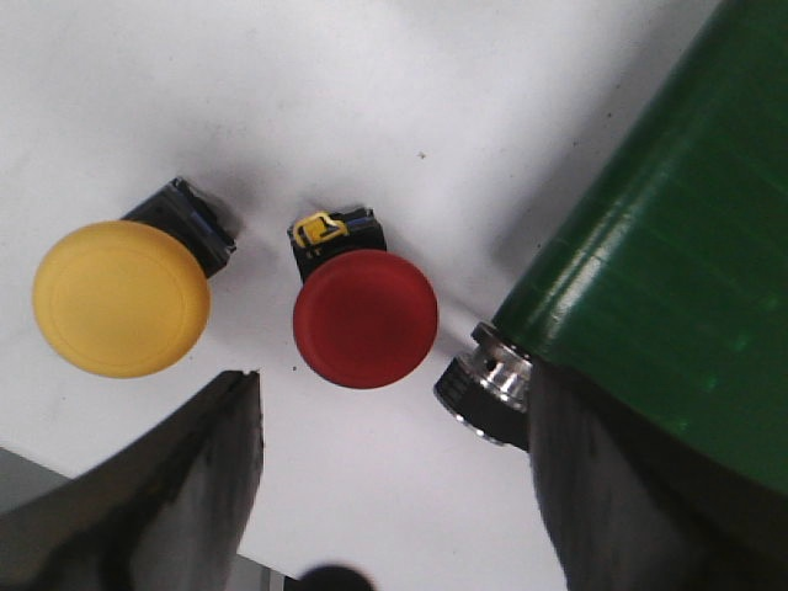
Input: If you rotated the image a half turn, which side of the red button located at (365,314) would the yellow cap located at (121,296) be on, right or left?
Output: right
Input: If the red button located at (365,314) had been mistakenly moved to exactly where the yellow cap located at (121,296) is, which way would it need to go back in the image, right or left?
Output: right
